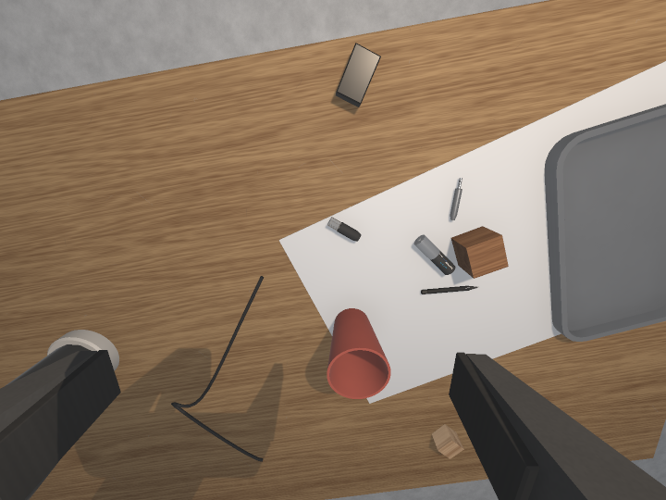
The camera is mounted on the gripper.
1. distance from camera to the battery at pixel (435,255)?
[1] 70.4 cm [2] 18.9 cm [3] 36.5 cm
[3] 36.5 cm
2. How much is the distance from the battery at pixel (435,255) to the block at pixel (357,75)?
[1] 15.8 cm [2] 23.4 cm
[2] 23.4 cm
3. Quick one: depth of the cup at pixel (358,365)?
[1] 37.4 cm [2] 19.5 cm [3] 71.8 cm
[1] 37.4 cm
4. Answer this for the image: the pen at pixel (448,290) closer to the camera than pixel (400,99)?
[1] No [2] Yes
[1] No
